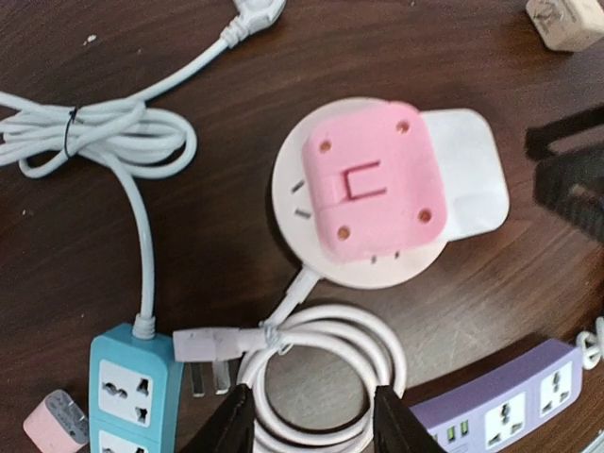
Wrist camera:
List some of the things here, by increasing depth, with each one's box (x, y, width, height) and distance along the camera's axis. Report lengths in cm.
- pink plug adapter: [303, 102, 144, 159]; 13.3 cm
- blue power strip: [89, 324, 95, 129]; 14.2 cm
- coiled white cable: [0, 0, 285, 340]; 15.5 cm
- purple power strip: [411, 339, 171, 114]; 15.8 cm
- coiled white cable: [238, 268, 169, 185]; 17.5 cm

